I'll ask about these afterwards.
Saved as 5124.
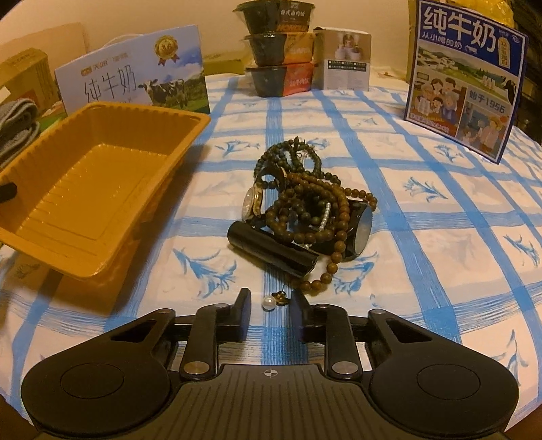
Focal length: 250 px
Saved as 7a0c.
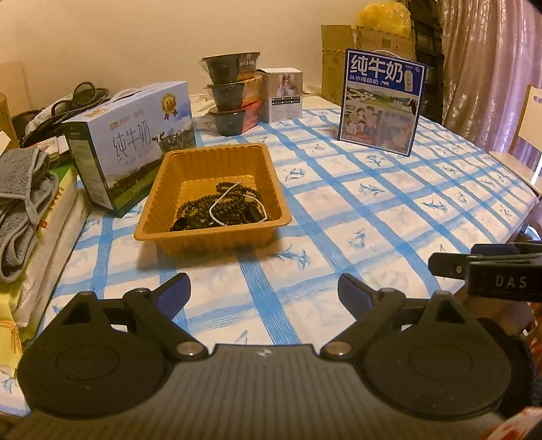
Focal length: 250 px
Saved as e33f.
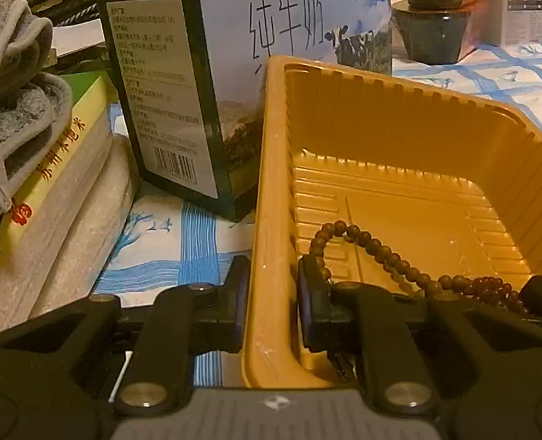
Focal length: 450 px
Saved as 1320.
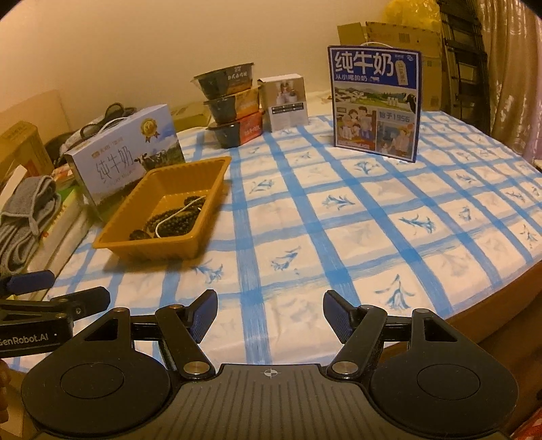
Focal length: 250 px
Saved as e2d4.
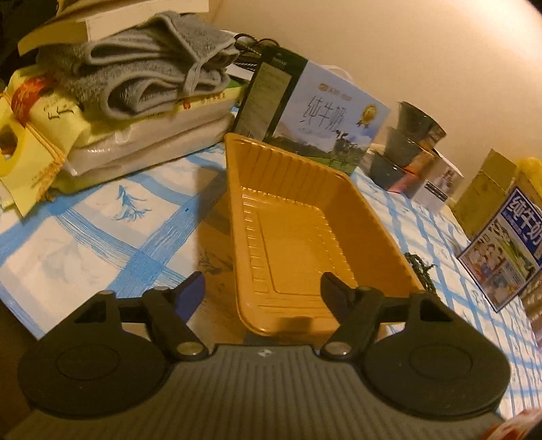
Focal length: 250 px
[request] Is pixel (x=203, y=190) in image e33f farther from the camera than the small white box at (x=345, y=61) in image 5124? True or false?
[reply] False
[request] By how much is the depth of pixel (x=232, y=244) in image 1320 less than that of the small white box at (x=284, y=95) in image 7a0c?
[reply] 38.4 cm
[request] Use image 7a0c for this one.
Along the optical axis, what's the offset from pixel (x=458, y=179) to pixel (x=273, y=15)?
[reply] 52.5 cm
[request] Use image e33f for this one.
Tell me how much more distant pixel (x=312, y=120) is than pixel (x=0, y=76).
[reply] 10.3 cm
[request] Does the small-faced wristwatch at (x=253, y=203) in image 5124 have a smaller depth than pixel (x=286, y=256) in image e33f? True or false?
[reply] False
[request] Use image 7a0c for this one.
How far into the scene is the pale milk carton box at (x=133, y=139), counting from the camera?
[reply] 41.7 cm
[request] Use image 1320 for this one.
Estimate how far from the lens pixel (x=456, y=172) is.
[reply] 47.7 cm
